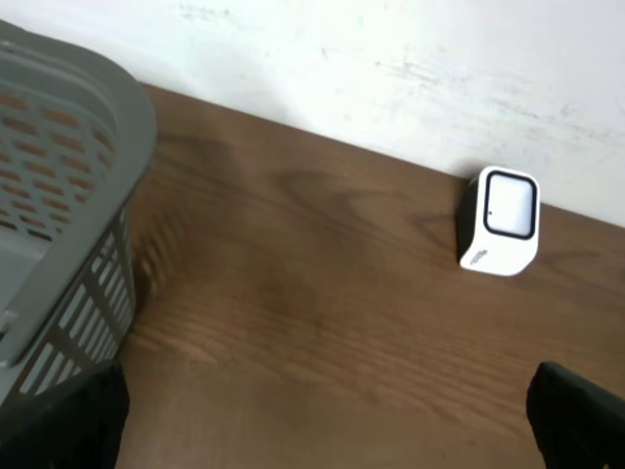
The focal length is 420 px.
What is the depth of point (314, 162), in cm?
60.6
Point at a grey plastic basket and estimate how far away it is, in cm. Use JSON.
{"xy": [30, 129], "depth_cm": 33.8}
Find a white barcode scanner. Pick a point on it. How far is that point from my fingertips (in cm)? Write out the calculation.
Where the fingertips would meet: pixel (320, 384), depth ≈ 9.5 cm
White barcode scanner: pixel (499, 206), depth ≈ 53.5 cm
Ahead = object depth - fingertip depth = 53.5 - 9.5 = 44.0 cm
Right of the fingertips ≈ 22.3 cm
Down from the fingertips ≈ -7.0 cm
Distance = sqrt(ahead^2 + right^2 + down^2) = sqrt(44.0^2 + 22.3^2 + (-7.0)^2) = 49.8 cm
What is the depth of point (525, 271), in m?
0.588
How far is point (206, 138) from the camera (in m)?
0.587
